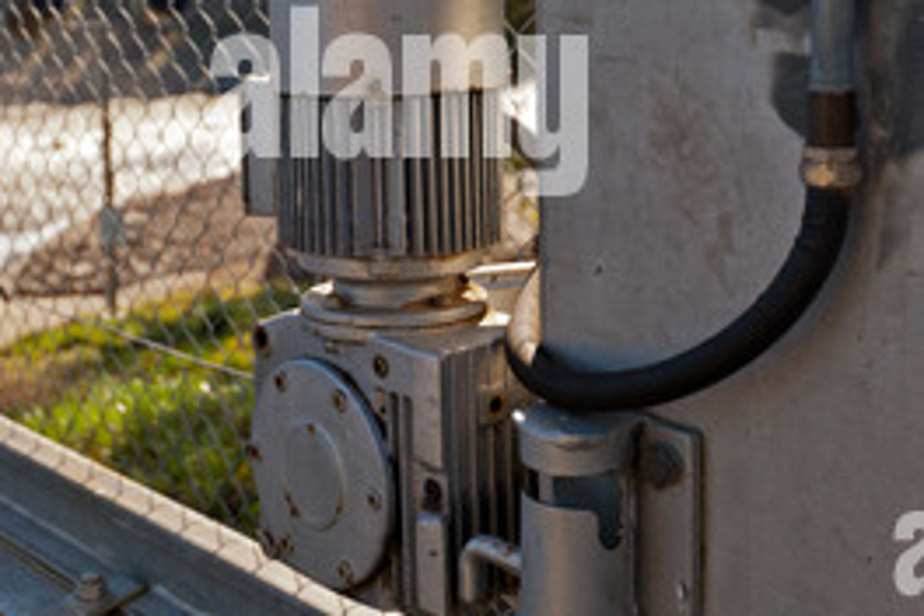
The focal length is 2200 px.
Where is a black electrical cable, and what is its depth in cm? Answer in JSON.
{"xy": [698, 358], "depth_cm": 136.8}
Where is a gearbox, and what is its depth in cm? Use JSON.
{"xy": [386, 222], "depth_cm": 162.7}
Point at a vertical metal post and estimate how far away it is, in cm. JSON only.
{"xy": [575, 610], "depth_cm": 144.2}
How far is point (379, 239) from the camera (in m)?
1.63
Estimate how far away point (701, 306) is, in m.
1.41
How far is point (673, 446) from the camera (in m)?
1.43
